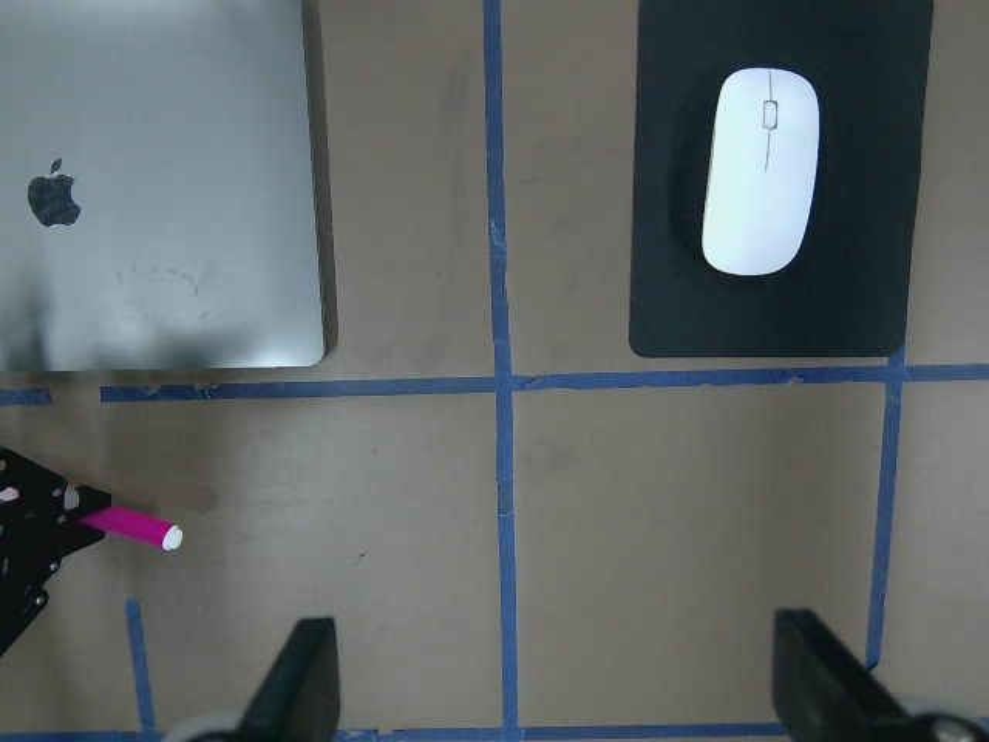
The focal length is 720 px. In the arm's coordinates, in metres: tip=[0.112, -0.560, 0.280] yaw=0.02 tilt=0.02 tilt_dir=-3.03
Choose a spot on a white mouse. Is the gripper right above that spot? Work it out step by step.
White mouse: at (767, 119)
Where the gripper would land: (526, 412)
Error right in the image ≈ 0.133 m
Error up in the image ≈ 0.163 m
Image right, in the arm's axes = (cos(yaw), sin(yaw)) = (cos(0.02), sin(0.02)) = (1.000, 0.020)
Image up, in the arm's axes = (-sin(yaw), cos(yaw)) = (-0.020, 1.000)
Move = error right * image right + error up * image up = 0.133 * (1.000, 0.020) + 0.163 * (-0.020, 1.000) = (0.130, 0.166) m
Target = tip + move = (0.112, -0.560) + (0.130, 0.166) = (0.242, -0.394) m
Length of the move = sqrt(0.130^2 + 0.166^2) = 0.211 m
Lined up (within 0.02 m)? 0.211 >= 0.02, so no
